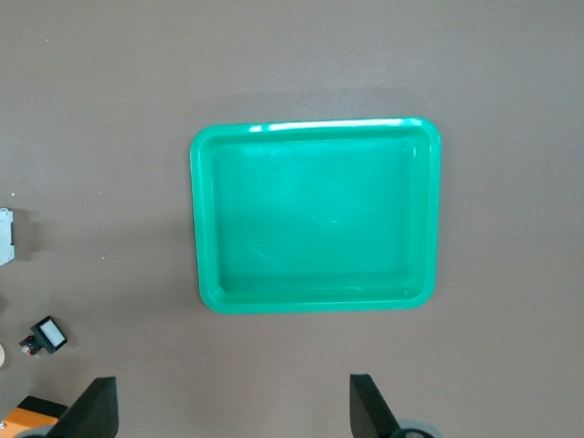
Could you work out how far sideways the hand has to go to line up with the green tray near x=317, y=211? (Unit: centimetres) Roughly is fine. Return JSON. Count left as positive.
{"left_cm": -10}
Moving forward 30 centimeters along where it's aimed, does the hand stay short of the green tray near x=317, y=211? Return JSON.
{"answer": true}
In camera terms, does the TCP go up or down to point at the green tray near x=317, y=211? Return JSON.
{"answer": "up"}
